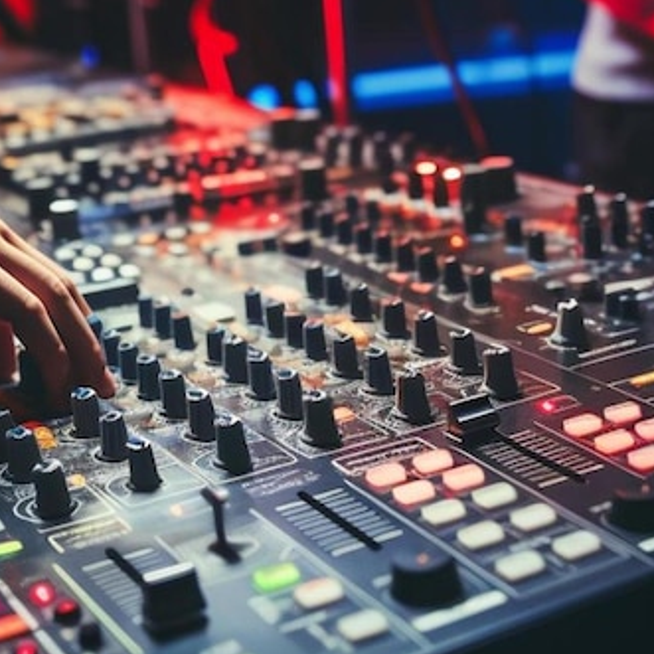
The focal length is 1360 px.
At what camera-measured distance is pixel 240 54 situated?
362cm

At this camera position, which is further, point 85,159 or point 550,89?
point 550,89

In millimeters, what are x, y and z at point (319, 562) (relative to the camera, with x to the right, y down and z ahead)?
(-5, 163, 936)

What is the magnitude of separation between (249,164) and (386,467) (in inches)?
45.0

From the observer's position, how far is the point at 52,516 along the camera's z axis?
3.36 ft

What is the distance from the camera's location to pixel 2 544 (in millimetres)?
984

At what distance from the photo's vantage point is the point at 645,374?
4.05 ft

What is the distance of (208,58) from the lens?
358cm

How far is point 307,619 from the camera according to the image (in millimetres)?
861

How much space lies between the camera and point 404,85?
517 cm

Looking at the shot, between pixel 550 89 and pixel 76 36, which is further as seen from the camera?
pixel 550 89

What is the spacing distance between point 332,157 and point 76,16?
6.96 ft

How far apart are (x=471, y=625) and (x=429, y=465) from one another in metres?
0.24

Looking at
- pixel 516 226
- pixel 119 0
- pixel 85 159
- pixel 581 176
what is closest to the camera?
pixel 516 226

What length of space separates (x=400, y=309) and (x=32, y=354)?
1.20 ft

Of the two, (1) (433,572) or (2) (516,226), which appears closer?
(1) (433,572)

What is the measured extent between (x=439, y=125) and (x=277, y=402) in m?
4.10

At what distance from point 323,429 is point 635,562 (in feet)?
1.00

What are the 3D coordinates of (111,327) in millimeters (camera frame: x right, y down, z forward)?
(-234, 0, 1477)

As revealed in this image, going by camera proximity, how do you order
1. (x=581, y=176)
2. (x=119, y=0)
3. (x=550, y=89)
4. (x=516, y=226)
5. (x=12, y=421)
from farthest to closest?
(x=550, y=89), (x=119, y=0), (x=581, y=176), (x=516, y=226), (x=12, y=421)

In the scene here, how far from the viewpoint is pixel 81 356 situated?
49.4 inches

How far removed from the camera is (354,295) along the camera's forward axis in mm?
1434

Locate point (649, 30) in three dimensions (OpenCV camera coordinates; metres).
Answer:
(0.56, -0.52, 2.43)
